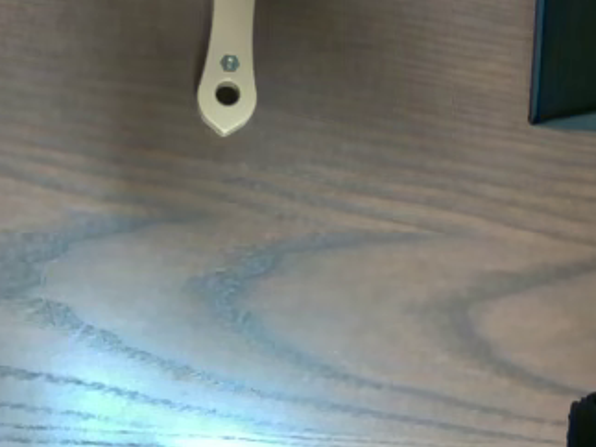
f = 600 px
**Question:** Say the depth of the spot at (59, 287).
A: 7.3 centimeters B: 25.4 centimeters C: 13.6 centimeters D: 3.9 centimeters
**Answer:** B

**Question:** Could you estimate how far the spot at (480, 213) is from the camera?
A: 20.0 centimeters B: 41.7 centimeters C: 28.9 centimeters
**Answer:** C

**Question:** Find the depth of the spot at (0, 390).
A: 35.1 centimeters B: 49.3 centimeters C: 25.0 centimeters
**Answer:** C

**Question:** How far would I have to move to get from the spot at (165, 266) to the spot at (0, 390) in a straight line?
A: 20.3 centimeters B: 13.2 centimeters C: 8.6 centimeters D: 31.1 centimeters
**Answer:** C

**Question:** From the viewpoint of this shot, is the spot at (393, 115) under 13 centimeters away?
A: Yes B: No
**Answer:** B

